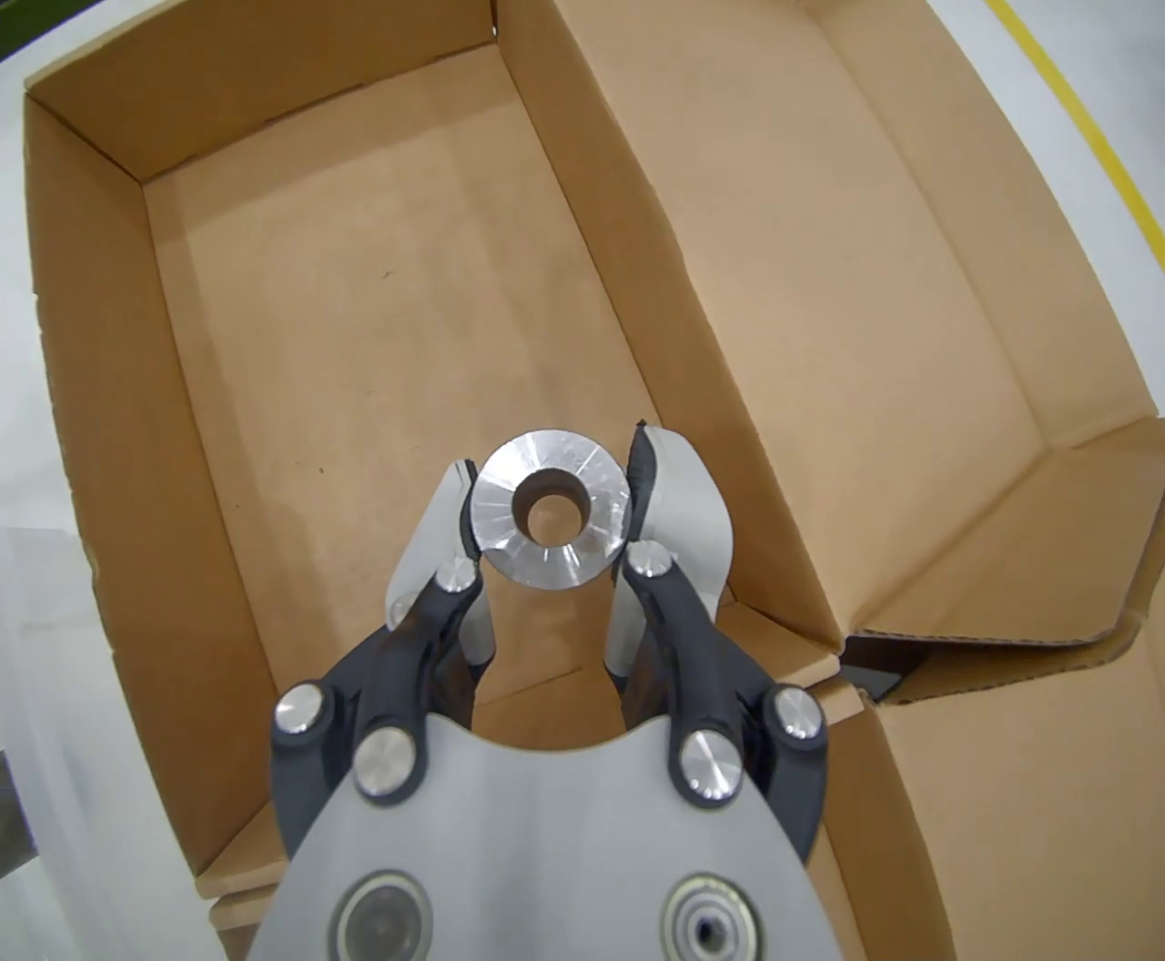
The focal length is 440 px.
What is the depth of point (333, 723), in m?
0.068
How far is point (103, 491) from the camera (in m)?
0.142
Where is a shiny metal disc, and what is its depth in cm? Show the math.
Location: (535, 465)
Endpoints: (549, 429), (549, 589)
Size in pixels = 589 − 429 = 160 px
True size ≈ 4.0 cm
Depth = focal length × true size / size in pixels = 440 × 4.0 / 160 = 11.0 cm
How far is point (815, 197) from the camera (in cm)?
17.2
